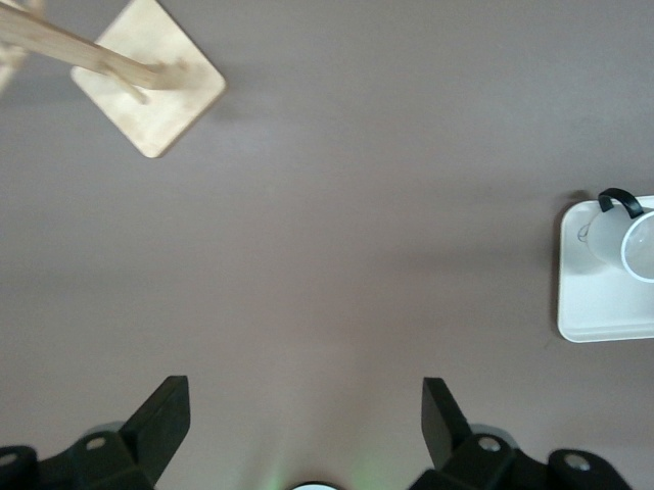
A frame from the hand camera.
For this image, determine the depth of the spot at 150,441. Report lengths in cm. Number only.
12.1
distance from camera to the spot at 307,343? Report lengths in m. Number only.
0.639
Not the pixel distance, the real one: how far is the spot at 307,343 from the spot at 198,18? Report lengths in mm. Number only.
499
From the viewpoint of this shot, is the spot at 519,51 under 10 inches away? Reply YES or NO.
NO
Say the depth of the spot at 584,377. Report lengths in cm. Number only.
63.2
